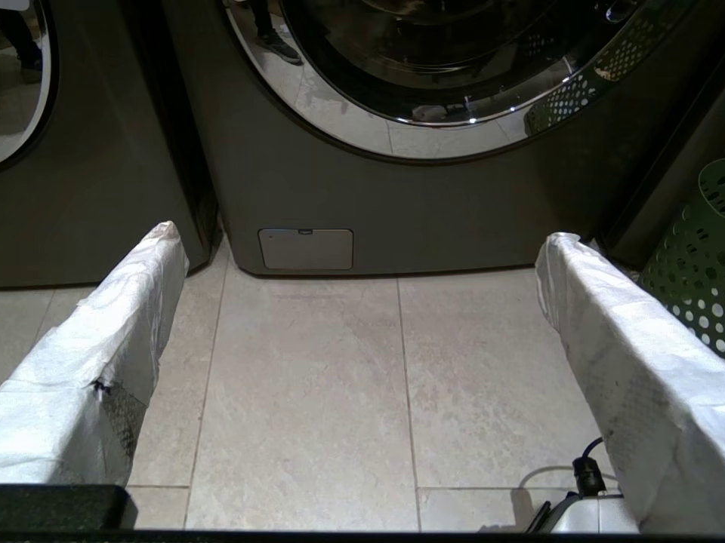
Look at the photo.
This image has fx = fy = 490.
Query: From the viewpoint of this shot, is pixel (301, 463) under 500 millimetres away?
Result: no
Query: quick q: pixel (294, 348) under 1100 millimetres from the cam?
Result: yes
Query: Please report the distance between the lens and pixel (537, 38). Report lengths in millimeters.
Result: 605 millimetres
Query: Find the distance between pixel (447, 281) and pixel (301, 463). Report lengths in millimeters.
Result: 427 millimetres
